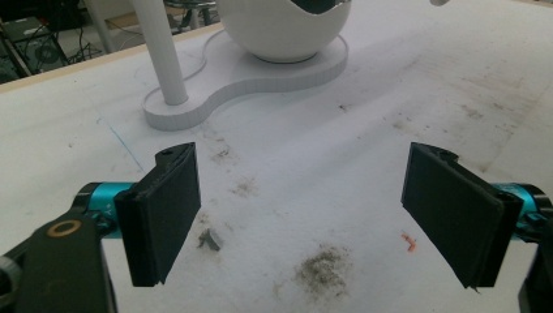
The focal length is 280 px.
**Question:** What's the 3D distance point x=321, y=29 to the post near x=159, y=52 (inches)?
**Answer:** 6

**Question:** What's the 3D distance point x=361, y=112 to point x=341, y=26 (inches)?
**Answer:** 4

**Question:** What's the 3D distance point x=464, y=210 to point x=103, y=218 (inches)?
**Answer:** 4

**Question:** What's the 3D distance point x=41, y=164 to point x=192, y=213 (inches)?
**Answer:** 7

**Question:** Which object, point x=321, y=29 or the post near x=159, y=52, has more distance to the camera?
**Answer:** point x=321, y=29

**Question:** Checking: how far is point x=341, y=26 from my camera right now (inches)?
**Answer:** 11

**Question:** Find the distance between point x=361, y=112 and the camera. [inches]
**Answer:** 10

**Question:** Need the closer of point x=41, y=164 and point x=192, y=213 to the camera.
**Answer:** point x=192, y=213

